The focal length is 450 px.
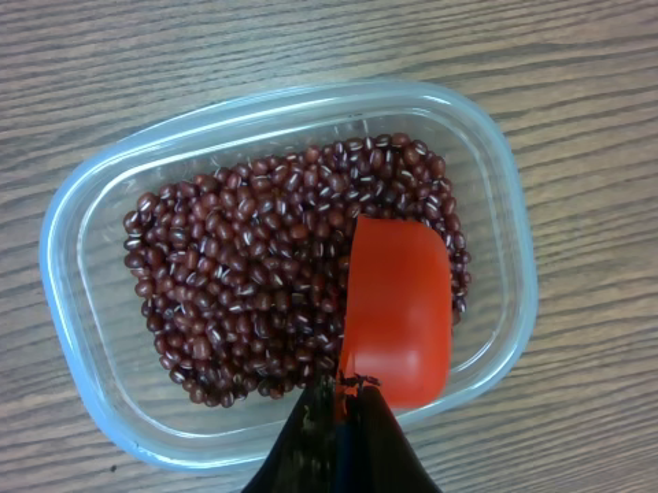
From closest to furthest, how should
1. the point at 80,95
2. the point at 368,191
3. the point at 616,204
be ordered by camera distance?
the point at 368,191, the point at 80,95, the point at 616,204

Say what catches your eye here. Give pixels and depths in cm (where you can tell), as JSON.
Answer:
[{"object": "red beans", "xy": [235, 296], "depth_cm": 17.2}, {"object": "clear container", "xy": [61, 274]}]

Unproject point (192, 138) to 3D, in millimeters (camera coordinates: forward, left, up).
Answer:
(139, 42, 33)

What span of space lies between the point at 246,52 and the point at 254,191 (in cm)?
8.1

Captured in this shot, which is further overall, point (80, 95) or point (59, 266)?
point (80, 95)

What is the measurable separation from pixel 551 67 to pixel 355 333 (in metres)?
0.18

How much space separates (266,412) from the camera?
0.573 ft

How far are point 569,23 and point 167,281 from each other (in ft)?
0.73

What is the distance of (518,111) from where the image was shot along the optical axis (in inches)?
8.58

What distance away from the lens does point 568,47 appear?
0.22 m

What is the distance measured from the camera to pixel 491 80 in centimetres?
21.5

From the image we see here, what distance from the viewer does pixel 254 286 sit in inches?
6.74

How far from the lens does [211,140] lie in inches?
5.59

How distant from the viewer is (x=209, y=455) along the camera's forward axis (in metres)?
0.15

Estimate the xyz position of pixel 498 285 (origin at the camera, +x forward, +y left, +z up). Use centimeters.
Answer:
(16.2, -6.3, -1.5)

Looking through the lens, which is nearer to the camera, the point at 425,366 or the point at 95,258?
the point at 425,366

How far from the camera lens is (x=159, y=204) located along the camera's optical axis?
0.540ft

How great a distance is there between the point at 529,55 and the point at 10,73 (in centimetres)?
24.2
